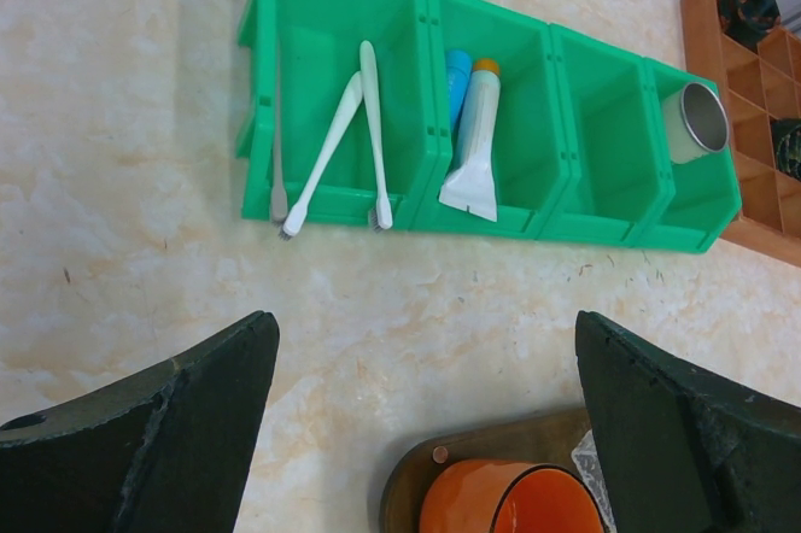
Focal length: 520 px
<question>How far forward, along the gripper's axis, is the orange cap from the tips of the jaws? In centimeters, please.</question>
<answer>34.7 cm</answer>
<question>How big is the sideways gap from the hand to the orange plastic mug, and which way? In centimeters, please.</question>
<answer>right by 4.0 cm</answer>
<question>Measure the sideways offset of the orange cap from the jaws. In centimeters, please.</question>
<answer>right by 5.3 cm</answer>
